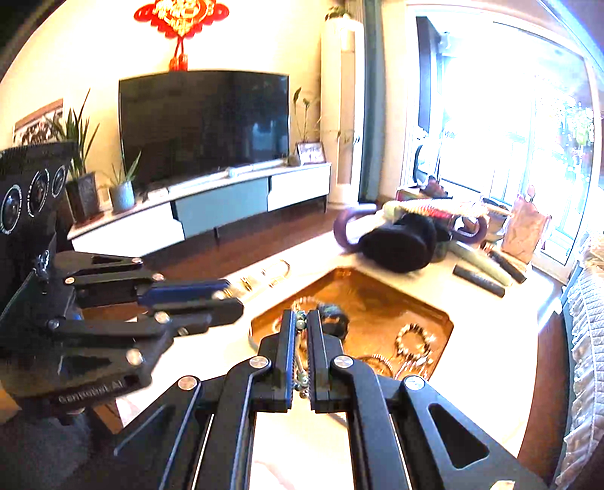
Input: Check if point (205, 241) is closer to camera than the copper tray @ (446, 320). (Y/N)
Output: N.
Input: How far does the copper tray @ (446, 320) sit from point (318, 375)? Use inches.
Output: 14.0
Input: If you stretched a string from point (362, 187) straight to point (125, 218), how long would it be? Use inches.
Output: 76.4
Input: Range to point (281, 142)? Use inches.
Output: 57.9
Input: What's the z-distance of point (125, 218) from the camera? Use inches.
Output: 33.4
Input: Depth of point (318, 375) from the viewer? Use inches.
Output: 2.9
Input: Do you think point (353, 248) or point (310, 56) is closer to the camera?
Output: point (353, 248)
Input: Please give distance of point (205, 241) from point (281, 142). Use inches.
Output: 33.3
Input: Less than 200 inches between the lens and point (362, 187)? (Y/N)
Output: Y.
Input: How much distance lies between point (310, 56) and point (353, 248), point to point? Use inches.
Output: 72.5
